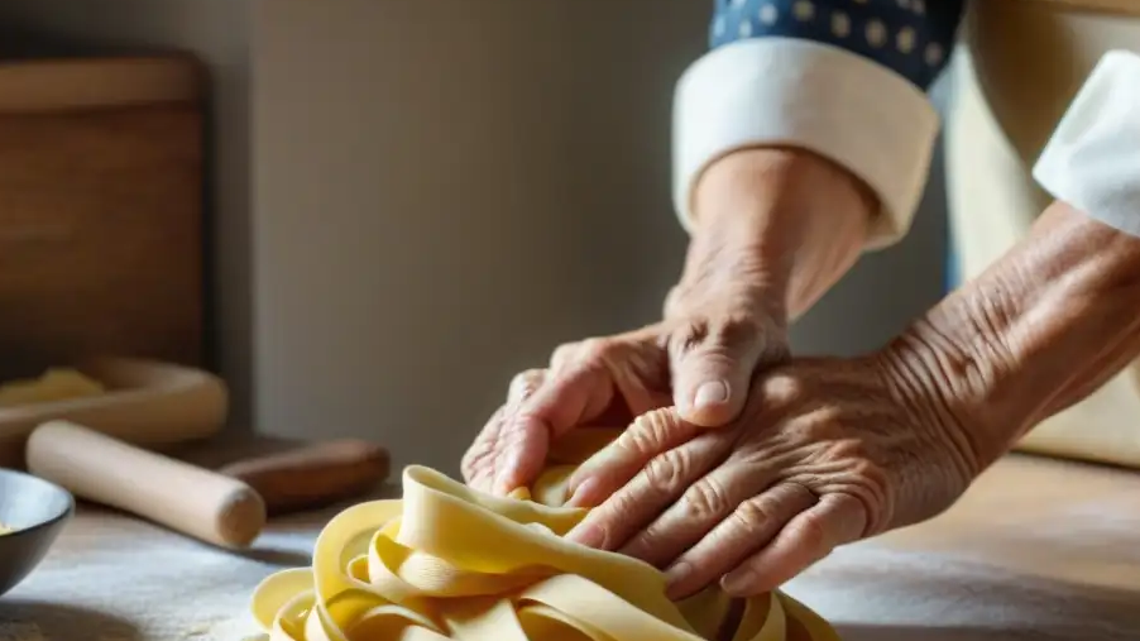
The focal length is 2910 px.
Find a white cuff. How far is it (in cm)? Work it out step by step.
Position in the image: (805, 118)
Endpoints: (676, 92), (933, 147)
Apparent size = √((933 − 676)² + (147 − 92)²) = 263 px
Physical size ≈ 11.8 cm
Distance = focal length × physical size / apparent size = 2910 × 11.8 / 263 = 130.6 cm
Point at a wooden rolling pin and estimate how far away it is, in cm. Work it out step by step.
Position in the image: (147, 484)
Endpoints: (28, 440), (263, 526)
Apparent size = √((263 − 28)² + (526 − 440)²) = 250 px
Physical size ≈ 11.0 cm
Distance = focal length × physical size / apparent size = 2910 × 11.0 / 250 = 128.0 cm
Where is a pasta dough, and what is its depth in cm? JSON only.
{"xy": [515, 621], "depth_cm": 105.8}
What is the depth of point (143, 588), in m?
1.189
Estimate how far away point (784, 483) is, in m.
1.125
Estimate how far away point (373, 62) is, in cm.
157.7
